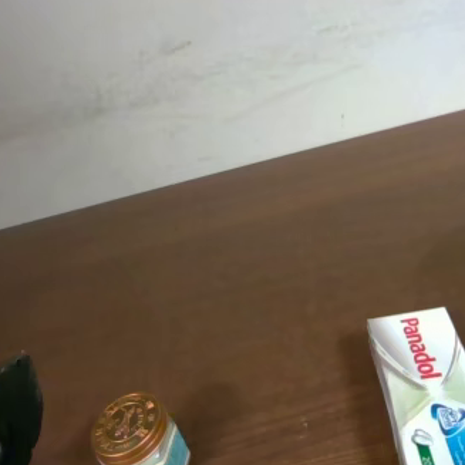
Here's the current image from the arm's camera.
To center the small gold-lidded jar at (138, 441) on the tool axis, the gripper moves 6.4 cm left and 13.1 cm down.
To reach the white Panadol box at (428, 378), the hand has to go right.
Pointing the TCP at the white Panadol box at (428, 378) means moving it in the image down.
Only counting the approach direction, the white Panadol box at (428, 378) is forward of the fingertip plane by 11.5 cm.
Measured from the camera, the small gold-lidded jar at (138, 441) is 23.0 cm away.
